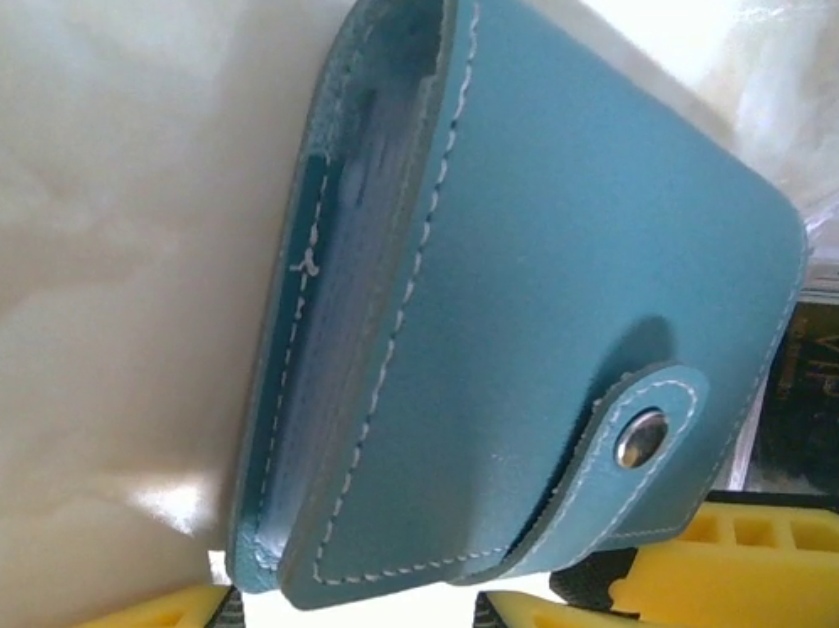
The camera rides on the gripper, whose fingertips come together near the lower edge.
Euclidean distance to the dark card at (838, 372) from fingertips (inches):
6
